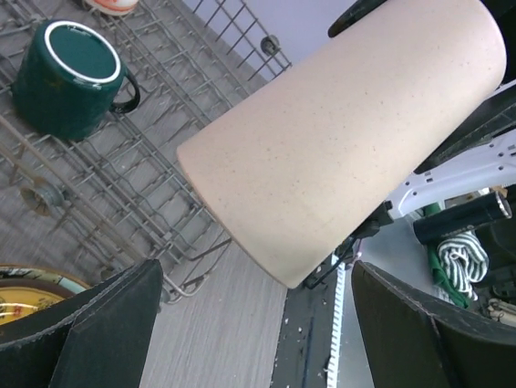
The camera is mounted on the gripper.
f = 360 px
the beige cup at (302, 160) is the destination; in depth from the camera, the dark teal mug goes closer
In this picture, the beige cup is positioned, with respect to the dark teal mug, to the right.
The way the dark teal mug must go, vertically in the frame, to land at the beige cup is down.
